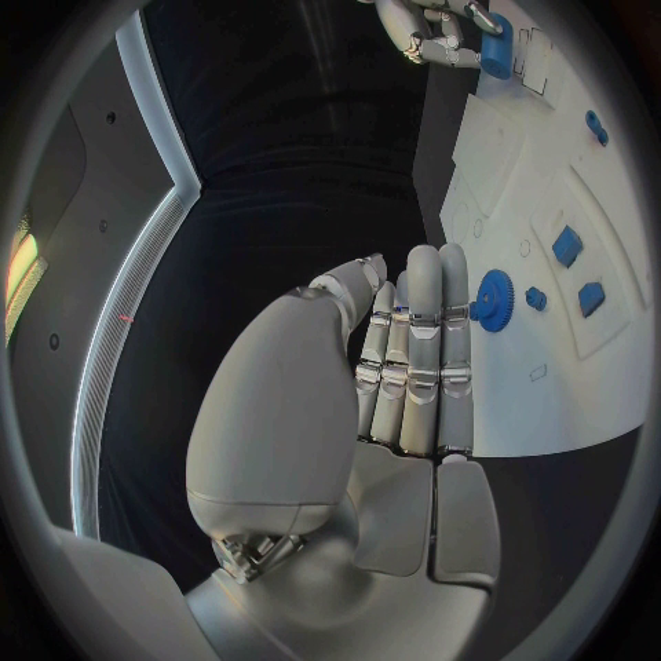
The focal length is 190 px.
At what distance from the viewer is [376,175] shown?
989mm

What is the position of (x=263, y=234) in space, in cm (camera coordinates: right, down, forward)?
(-38.9, -43.0, 94.9)

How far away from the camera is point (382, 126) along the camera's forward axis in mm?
820

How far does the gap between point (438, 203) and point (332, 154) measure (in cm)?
99.6

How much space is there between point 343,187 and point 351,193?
6.9cm

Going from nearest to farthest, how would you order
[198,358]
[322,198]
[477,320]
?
[477,320]
[198,358]
[322,198]

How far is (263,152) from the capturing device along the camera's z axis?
3.604 feet

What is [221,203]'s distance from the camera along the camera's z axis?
44.51 inches

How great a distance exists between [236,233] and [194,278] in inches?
13.35

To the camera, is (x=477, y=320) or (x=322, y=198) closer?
(x=477, y=320)

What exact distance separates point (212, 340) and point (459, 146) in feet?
3.37

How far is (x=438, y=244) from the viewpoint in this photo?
374mm

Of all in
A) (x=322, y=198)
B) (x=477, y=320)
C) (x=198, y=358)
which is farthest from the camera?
(x=322, y=198)

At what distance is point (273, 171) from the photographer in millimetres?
1128

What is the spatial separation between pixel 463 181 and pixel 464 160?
0.04 metres

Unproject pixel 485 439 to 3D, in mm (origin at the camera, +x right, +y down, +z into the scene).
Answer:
(186, 107, 165)

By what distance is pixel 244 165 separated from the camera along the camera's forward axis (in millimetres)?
1144

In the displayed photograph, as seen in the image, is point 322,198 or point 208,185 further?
point 208,185

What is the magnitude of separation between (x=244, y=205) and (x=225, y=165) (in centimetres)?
56.2

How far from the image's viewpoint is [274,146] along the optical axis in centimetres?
106.8

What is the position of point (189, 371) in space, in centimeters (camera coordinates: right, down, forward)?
(-71.8, 16.3, 75.7)

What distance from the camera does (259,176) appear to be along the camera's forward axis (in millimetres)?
1135

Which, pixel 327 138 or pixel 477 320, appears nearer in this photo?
pixel 477 320
